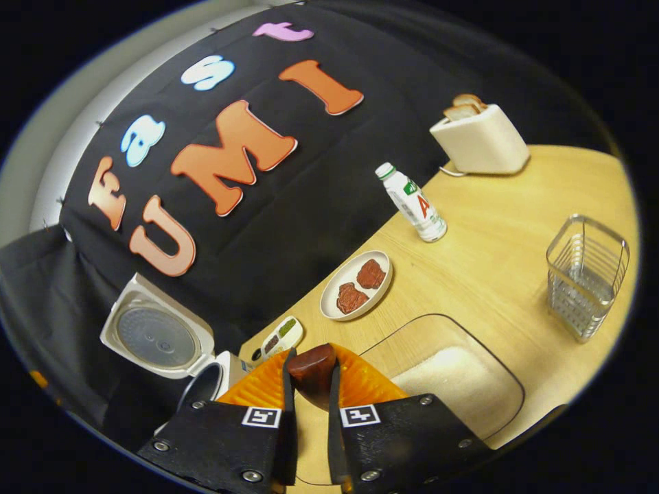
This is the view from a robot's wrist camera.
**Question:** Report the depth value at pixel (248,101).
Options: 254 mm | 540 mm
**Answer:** 540 mm

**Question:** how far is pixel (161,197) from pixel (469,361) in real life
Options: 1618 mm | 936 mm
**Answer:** 936 mm

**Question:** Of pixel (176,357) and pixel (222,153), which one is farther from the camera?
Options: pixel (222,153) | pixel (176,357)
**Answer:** pixel (222,153)

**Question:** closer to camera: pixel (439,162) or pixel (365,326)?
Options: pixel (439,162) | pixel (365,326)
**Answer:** pixel (365,326)

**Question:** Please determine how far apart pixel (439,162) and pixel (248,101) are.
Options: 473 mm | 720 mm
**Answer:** 720 mm

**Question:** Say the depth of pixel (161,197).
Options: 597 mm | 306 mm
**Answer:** 597 mm

